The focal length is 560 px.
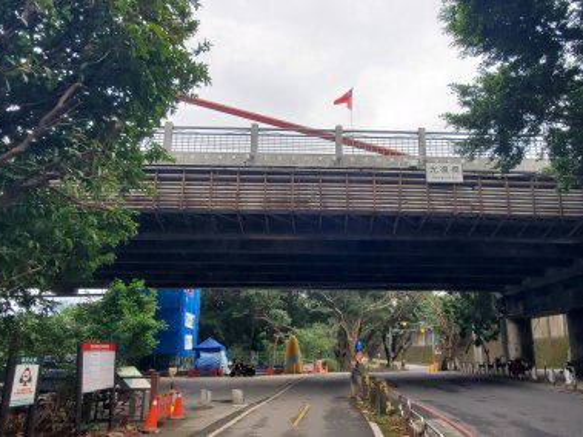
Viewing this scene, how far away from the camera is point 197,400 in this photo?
22283 mm

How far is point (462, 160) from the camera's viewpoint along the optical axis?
72.6ft

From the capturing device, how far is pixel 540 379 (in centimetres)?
2941

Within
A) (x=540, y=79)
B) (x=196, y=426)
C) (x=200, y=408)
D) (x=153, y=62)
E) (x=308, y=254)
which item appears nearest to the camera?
(x=153, y=62)

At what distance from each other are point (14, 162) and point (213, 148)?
13.8 m

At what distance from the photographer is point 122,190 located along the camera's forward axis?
10.9 metres

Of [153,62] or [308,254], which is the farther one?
[308,254]

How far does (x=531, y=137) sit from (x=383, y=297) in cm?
4770

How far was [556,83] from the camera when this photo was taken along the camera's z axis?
1214 cm

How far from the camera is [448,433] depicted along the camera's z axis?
12321 millimetres

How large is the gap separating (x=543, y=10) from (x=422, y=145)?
12.6 m

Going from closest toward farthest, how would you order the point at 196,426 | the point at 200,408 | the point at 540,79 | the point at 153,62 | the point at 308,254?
1. the point at 153,62
2. the point at 540,79
3. the point at 196,426
4. the point at 200,408
5. the point at 308,254

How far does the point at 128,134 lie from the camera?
9679 mm

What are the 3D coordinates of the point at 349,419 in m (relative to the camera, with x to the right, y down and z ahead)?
(1.68, 5.73, 15.76)

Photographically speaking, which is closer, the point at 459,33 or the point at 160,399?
the point at 459,33

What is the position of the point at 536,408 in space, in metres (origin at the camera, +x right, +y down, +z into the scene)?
(7.63, 5.94, 16.72)

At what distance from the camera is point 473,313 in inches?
1711

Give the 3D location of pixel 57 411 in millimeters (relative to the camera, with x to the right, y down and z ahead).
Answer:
(-4934, 4103, 12296)

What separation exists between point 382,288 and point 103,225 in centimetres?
2633

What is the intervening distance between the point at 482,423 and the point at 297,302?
1987 inches

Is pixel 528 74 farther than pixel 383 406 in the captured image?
No

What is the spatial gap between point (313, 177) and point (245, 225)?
3556 mm

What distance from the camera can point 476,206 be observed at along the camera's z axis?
69.6 ft
